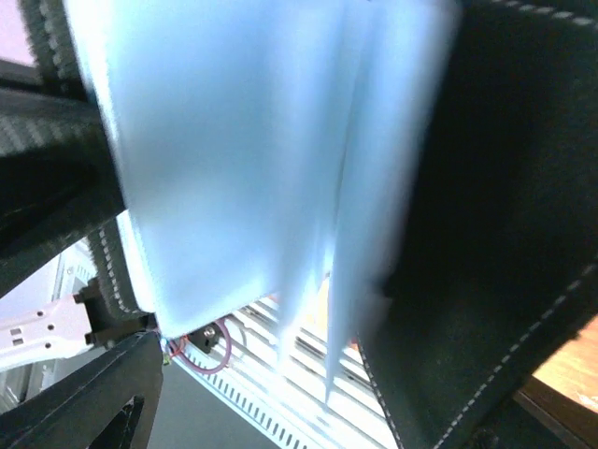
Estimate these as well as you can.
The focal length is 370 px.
Q: Depth ordering question: the spot at pixel (41, 120) in front of the spot at pixel (72, 333) relative to the camera? Answer yes or no.
A: yes
Q: Depth reading at the spot at pixel (351, 387)? Roughly is fine.
A: 42 cm, roughly.
Q: Tell me the distance from the viewpoint to the spot at pixel (162, 45). Roughly is fine.
A: 7 cm from the camera.
Q: how far apart the spot at pixel (135, 263) and the spot at pixel (72, 333)
Roughly is fine.
A: Best guess: 37 cm.
Q: For this image, determine the depth of the spot at pixel (43, 224). Roughly is fine.
A: Looks like 8 cm.
Q: From the camera's point of view, is the spot at pixel (52, 343) or the spot at pixel (135, 263) farther away?
A: The spot at pixel (52, 343) lies farther out.
Q: Find the distance between the spot at pixel (52, 343) and the spot at pixel (41, 120). Roughly is fine.
A: 41 cm
